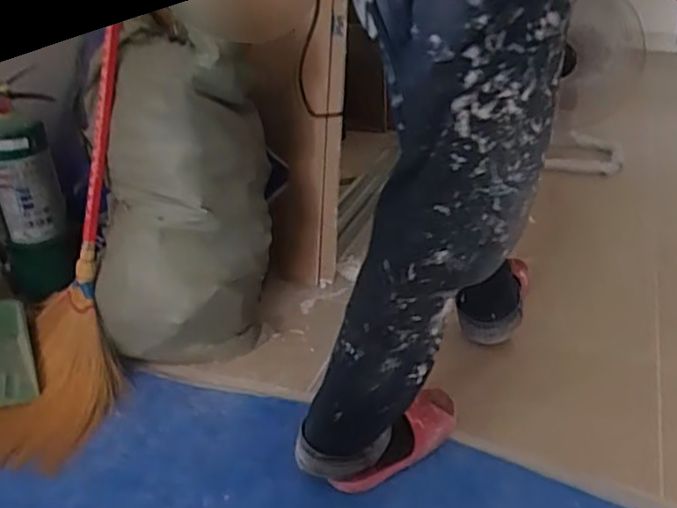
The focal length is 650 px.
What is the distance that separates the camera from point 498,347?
1.28 m

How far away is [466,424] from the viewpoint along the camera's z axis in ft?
4.31

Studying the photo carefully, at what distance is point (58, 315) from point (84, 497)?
1.338 ft

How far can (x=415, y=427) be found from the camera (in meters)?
1.06

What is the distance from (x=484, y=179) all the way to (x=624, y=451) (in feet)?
2.33

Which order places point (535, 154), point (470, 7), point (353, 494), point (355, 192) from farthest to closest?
point (355, 192), point (353, 494), point (535, 154), point (470, 7)

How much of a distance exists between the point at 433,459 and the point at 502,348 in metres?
0.34

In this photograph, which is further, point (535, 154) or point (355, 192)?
point (355, 192)

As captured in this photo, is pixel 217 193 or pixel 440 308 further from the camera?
pixel 217 193

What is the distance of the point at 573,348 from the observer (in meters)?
1.23

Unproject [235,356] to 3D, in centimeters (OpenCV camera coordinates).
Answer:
(-20.7, 20.6, 131.2)

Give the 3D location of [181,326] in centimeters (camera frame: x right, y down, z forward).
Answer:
(-29.8, 13.8, 123.9)

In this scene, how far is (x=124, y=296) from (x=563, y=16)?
907mm

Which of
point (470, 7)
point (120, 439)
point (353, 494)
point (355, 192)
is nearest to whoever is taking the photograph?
point (470, 7)

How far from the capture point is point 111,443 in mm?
1124

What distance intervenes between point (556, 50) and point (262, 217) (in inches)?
27.51

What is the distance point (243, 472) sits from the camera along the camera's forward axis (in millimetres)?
1028

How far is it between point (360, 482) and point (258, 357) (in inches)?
15.73

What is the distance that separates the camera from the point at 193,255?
1.19m

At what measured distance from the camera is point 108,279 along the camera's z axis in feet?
4.06

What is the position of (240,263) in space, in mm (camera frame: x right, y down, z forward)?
(-184, 17, 1225)

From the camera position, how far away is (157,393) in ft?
4.04

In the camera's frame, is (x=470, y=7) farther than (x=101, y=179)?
No
